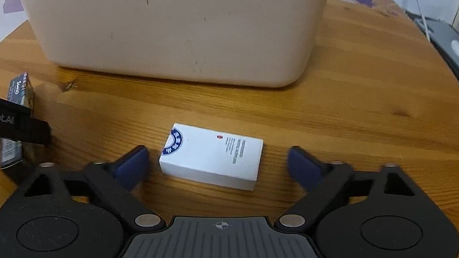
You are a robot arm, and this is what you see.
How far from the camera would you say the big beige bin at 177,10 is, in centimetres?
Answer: 14.3 cm
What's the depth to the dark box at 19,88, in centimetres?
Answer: 16.8 cm
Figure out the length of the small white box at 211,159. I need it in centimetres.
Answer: 5.9 cm
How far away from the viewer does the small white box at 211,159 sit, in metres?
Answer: 0.142 m
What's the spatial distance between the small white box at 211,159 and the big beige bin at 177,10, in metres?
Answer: 0.093 m
